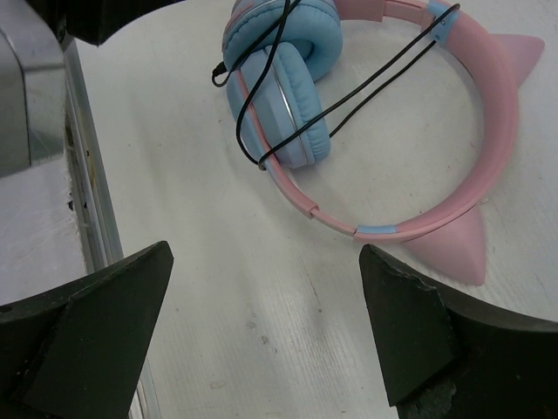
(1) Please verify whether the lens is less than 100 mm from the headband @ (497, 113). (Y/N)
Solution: N
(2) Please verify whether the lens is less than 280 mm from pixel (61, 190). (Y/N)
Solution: N
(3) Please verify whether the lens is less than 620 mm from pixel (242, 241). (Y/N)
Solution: Y
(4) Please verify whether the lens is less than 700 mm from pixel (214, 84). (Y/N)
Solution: Y
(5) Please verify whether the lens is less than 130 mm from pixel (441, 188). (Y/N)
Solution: N
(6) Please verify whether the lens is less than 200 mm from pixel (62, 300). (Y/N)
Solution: Y
